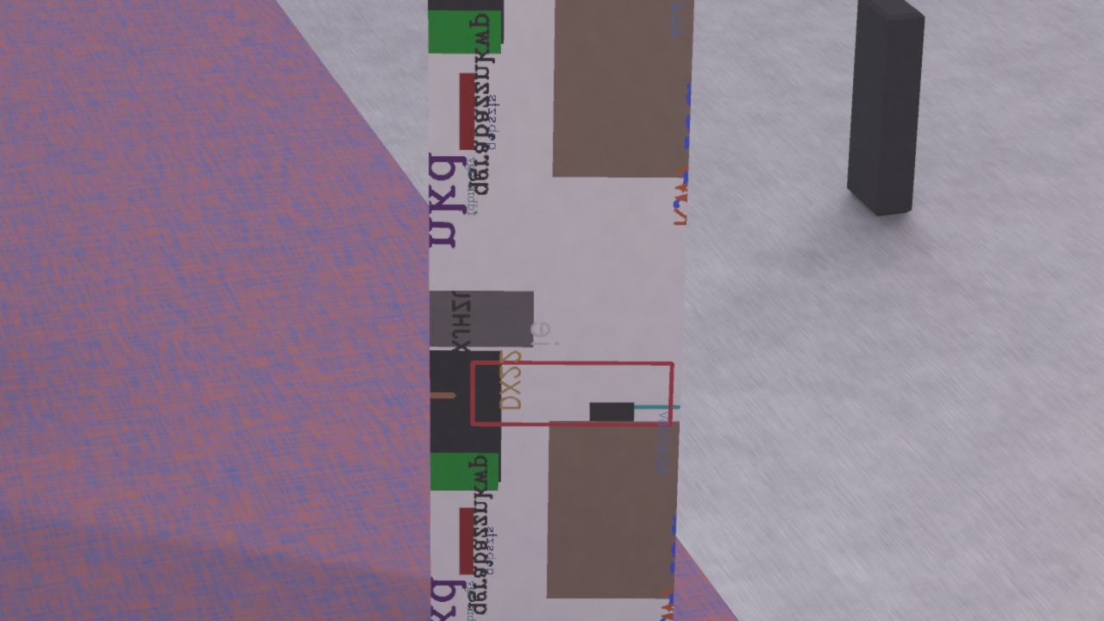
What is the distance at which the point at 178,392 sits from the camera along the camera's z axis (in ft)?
3.354

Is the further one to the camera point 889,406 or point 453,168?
point 889,406

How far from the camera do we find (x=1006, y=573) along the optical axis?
2.379 metres

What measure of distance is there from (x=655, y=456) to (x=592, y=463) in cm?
1.4

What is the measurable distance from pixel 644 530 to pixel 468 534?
39mm

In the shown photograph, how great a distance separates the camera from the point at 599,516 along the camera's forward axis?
0.674 metres

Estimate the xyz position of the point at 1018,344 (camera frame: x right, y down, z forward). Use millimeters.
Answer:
(427, 31, 2759)

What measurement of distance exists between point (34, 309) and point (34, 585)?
198mm

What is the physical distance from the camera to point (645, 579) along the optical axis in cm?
68.1

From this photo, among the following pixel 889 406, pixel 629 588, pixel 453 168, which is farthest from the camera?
pixel 889 406

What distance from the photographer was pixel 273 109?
1264 millimetres

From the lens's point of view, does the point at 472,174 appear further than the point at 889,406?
No

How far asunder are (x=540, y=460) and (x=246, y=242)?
48.7 centimetres

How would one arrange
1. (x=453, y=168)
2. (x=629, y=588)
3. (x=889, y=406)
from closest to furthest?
1. (x=453, y=168)
2. (x=629, y=588)
3. (x=889, y=406)

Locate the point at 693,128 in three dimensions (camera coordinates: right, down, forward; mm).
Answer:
(152, -195, 3236)

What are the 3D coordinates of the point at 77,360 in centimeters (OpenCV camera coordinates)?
(-16.4, 1.7, 104.4)

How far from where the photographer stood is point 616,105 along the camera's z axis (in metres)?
0.633

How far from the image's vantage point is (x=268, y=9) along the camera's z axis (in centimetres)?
137.7

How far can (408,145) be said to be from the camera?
3.183 meters

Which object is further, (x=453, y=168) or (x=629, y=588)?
(x=629, y=588)

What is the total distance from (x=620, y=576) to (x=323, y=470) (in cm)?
30.6

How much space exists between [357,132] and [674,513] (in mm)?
589

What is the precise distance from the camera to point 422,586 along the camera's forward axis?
0.907 m
